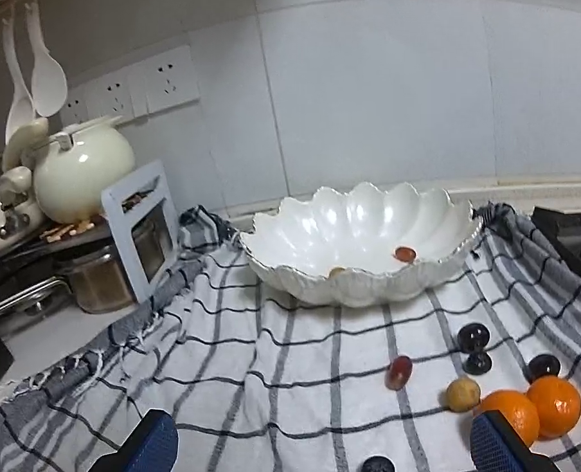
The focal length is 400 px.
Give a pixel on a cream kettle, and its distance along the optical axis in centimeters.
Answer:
[84, 170], 46.4 centimeters

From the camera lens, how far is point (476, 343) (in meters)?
0.299

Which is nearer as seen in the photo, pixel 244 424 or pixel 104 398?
pixel 244 424

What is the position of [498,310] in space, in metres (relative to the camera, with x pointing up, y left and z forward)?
(-0.069, -0.208, 0.352)

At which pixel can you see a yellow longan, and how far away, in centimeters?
(461, 393), 24.5 centimeters

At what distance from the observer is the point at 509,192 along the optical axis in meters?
0.569

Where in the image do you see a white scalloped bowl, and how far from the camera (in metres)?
(360, 254), 0.511 metres

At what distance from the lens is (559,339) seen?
27.4 centimetres

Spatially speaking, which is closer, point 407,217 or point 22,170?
point 22,170

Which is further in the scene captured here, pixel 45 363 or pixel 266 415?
pixel 45 363

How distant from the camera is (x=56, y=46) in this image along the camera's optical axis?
1.754 ft

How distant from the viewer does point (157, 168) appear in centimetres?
56.2

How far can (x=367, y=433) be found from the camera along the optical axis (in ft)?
0.824

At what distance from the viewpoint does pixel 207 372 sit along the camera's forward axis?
1.156ft

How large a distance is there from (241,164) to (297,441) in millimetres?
444

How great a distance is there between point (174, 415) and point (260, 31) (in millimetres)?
507

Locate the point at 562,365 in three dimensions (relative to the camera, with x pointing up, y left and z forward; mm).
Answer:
(-100, -226, 259)

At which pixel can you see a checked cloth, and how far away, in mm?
(232, 382), 331 mm

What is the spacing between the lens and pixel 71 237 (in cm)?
45.0

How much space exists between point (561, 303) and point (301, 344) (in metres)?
0.263

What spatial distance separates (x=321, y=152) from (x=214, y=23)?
0.261m

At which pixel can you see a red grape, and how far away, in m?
(399, 371), 0.289 m
